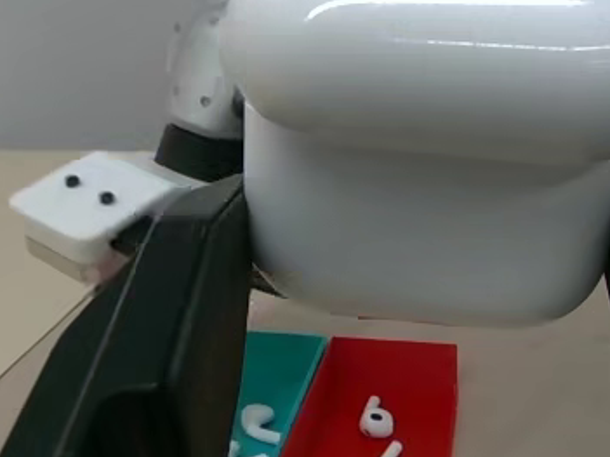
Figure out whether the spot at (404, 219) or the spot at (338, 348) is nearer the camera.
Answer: That's the spot at (404, 219).
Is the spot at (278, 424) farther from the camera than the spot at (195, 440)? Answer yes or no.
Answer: yes
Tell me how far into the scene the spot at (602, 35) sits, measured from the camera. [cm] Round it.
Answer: Around 7 centimeters.
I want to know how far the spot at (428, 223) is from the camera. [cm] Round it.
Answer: Its depth is about 9 centimeters.
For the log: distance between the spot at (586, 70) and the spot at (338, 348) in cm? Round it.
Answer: It comes to 32 centimeters.
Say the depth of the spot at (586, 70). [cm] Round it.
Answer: Roughly 7 centimeters.
